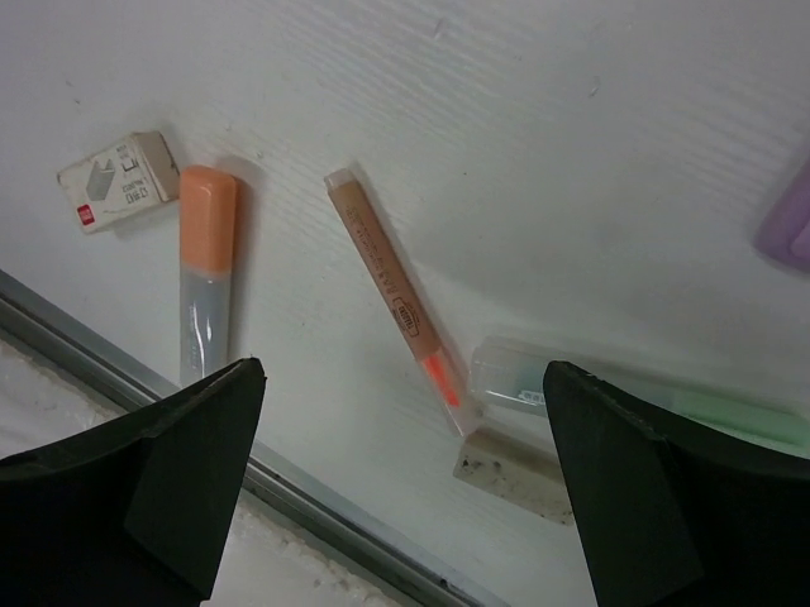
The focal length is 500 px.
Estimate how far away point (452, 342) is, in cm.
20.4
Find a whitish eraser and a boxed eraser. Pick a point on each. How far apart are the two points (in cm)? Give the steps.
Whitish eraser: pixel (519, 471), depth ≈ 20.5 cm
Boxed eraser: pixel (120, 180), depth ≈ 21.0 cm
Gap in the image plane ≈ 20.7 cm
Depth gap = 21.0 - 20.5 = 0.5 cm
Total distance = √(gap in the image plane² + depth gap²) = √(20.7² + 0.5²) = 20.7 cm
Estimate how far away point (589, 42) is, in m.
0.150
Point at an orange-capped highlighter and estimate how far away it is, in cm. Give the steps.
Location: (206, 272)
Edges: (180, 275), (232, 275)
Span in the image = 232 - 180 = 52 px
Physical span ≈ 2.3 cm
Depth = focal length · physical span / span in the image = 500 · 2.3 / 52 = 22.1 cm
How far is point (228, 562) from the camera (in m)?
0.317
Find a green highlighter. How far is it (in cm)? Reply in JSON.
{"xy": [730, 412], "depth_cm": 17.0}
